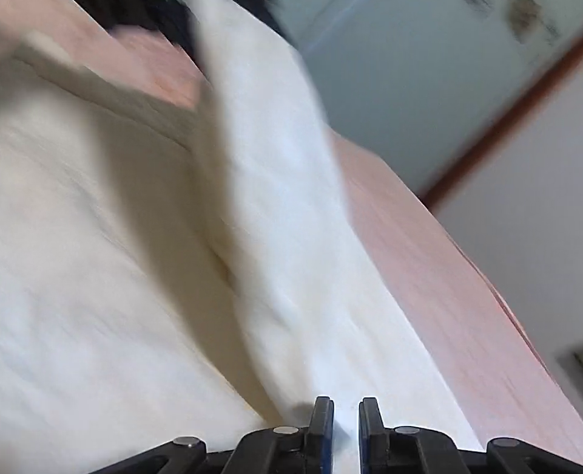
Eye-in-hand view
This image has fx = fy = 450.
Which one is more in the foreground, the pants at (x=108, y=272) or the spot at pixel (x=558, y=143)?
the pants at (x=108, y=272)
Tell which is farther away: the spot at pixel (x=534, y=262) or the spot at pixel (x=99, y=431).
the spot at pixel (x=534, y=262)
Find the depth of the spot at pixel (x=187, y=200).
approx. 24.5 cm
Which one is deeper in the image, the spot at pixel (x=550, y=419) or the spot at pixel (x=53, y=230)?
the spot at pixel (x=550, y=419)
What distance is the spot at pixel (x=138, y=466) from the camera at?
approx. 7.4 cm
